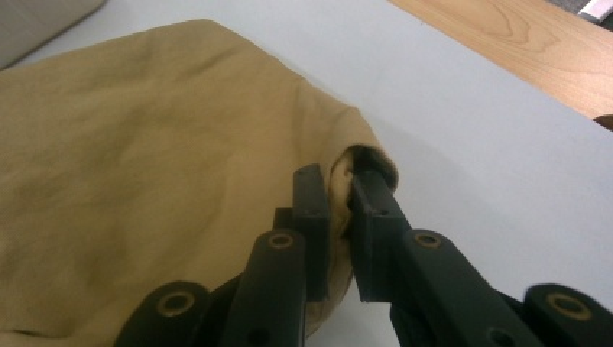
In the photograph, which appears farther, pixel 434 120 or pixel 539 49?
pixel 539 49

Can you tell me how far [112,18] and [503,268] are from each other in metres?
0.323

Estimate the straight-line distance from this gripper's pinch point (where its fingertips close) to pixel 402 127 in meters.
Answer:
0.098

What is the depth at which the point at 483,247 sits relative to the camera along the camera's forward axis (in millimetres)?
159

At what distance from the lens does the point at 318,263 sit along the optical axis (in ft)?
0.246

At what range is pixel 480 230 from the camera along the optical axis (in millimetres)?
163

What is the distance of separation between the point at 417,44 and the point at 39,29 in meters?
0.279

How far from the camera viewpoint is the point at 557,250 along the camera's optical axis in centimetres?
15.6

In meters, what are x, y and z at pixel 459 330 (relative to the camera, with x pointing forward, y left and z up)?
(0.046, -0.022, -0.023)

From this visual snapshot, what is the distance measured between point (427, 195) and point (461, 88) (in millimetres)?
76

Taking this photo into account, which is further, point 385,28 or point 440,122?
point 385,28

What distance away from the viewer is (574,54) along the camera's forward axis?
22.3cm

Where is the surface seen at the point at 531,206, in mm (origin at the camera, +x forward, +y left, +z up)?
(165, -119, -17)

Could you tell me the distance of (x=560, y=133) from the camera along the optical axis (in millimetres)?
179

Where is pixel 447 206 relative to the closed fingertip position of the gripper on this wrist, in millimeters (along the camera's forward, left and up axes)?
(57, -67, -11)

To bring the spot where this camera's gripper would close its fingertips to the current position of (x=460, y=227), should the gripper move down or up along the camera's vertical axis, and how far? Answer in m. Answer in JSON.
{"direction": "down", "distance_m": 0.022}

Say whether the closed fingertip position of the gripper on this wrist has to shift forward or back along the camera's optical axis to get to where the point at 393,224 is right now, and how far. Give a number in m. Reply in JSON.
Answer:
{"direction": "back", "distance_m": 0.039}

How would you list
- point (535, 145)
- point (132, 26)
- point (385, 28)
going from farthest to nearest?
point (132, 26) > point (385, 28) > point (535, 145)

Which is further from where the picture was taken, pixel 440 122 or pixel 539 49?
pixel 539 49

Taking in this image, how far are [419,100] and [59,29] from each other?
0.912 feet

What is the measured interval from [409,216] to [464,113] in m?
0.075

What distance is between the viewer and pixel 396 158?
0.182 m

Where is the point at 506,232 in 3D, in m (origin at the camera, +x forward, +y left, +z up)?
(0.161, -0.104, -0.031)

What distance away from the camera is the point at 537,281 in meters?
0.151

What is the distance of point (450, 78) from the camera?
0.657 ft

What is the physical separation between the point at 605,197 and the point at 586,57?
11.9cm

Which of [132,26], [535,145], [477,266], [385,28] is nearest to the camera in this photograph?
[477,266]
